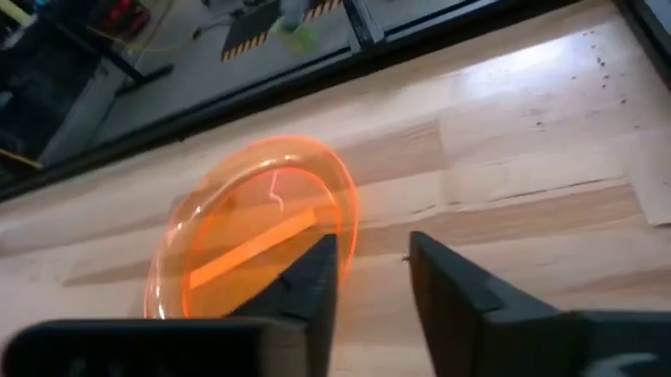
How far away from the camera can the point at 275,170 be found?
249mm

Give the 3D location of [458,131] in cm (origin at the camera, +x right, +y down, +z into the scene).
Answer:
(6.6, -3.2, 19.2)

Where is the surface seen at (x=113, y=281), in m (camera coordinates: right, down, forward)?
(-0.185, 0.075, 0.274)

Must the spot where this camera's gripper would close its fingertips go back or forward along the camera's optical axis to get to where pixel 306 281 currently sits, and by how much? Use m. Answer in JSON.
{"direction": "back", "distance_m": 0.037}

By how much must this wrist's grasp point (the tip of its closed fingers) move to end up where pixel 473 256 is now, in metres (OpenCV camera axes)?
(0.049, 0.012, 0.045)

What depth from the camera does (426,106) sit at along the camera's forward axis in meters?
0.212

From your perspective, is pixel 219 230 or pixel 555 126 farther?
pixel 219 230

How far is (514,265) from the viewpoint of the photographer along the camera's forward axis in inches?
5.67

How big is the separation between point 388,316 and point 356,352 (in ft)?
0.071

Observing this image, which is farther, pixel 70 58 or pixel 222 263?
pixel 70 58

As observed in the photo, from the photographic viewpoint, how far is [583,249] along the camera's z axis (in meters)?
0.135

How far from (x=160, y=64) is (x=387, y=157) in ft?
11.654

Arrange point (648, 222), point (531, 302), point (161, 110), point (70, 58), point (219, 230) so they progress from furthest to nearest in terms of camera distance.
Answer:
1. point (70, 58)
2. point (161, 110)
3. point (219, 230)
4. point (648, 222)
5. point (531, 302)

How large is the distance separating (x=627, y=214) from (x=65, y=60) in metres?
4.799

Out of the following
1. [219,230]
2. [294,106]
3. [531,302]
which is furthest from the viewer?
[294,106]

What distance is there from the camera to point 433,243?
0.315 feet

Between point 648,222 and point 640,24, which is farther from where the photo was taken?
point 640,24

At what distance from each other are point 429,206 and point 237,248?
12.9 centimetres

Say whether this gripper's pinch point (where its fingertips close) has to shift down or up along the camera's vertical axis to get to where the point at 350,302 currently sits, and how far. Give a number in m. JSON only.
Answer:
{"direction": "down", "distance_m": 0.038}

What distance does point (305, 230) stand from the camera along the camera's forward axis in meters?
0.208

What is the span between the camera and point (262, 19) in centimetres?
258.8

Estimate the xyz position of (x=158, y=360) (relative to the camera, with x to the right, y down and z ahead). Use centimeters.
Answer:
(-2.0, 1.8, 3.6)

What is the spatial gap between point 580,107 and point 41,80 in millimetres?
4494

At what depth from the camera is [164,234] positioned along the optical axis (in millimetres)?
274

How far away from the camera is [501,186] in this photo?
0.164 meters

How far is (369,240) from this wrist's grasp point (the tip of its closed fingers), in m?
0.075

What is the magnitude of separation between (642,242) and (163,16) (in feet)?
15.805
